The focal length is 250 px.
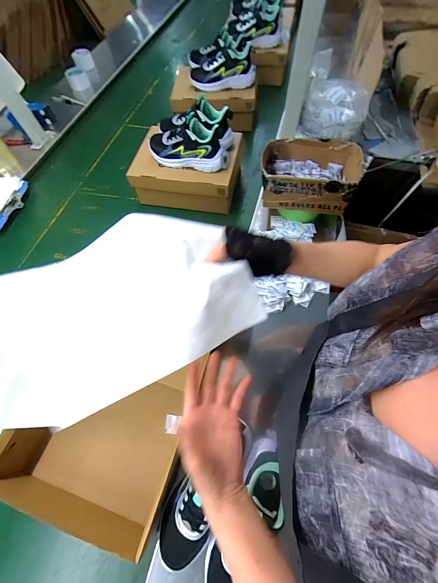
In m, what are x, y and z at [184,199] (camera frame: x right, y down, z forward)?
(-0.105, -0.284, 0.770)

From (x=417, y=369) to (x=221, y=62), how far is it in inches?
44.03

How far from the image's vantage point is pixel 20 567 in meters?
0.432

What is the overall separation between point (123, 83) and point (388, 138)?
1071mm

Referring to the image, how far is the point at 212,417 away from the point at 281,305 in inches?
13.92

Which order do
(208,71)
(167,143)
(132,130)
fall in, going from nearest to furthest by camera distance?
(167,143), (208,71), (132,130)

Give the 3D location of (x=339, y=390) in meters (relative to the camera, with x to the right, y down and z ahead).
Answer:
(0.115, 0.095, 0.237)

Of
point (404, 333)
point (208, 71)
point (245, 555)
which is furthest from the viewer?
point (208, 71)

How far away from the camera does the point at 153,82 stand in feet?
3.859

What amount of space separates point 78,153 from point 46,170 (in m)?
0.146

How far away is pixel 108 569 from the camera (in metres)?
0.429

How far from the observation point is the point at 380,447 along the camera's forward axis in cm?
15.6

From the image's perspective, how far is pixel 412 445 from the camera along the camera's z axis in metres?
0.151

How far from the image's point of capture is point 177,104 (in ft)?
3.093

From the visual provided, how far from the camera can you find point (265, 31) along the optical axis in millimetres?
1065

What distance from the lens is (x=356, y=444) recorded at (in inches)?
5.85

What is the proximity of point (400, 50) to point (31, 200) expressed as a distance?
1.625m

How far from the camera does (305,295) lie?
0.601m

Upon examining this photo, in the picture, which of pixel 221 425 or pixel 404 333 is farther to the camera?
pixel 221 425

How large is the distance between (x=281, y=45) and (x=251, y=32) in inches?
5.68

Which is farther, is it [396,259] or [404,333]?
[396,259]

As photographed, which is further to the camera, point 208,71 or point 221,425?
point 208,71

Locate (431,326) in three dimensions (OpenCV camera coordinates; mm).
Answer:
(130, 21, 152)
